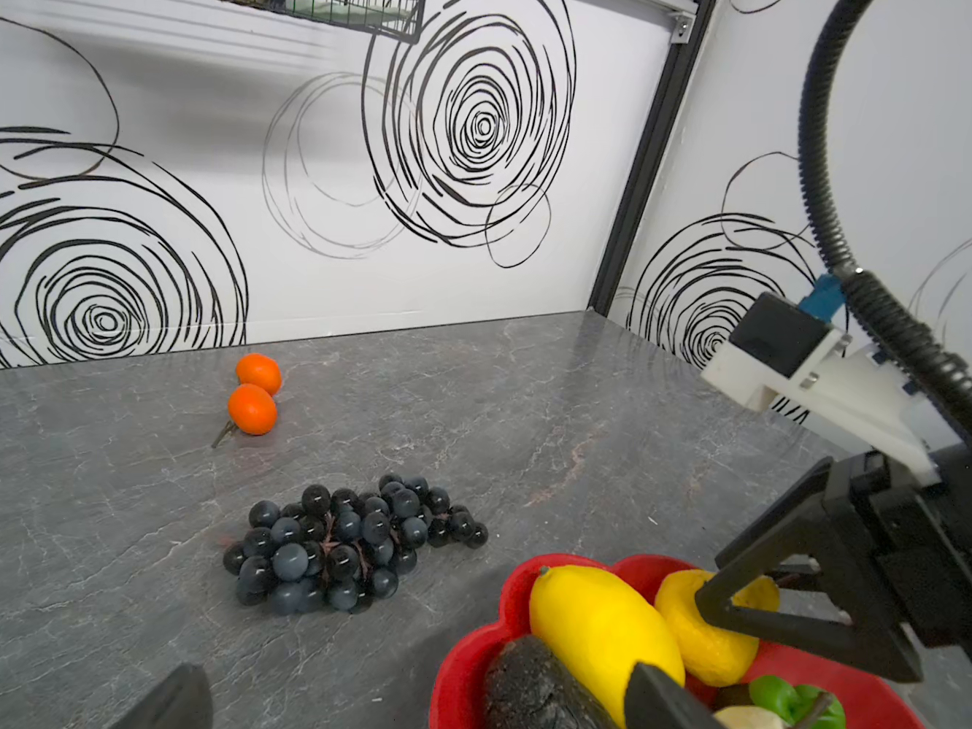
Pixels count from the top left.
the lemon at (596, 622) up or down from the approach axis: down
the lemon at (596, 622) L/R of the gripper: right
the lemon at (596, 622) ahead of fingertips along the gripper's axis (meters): 0.105
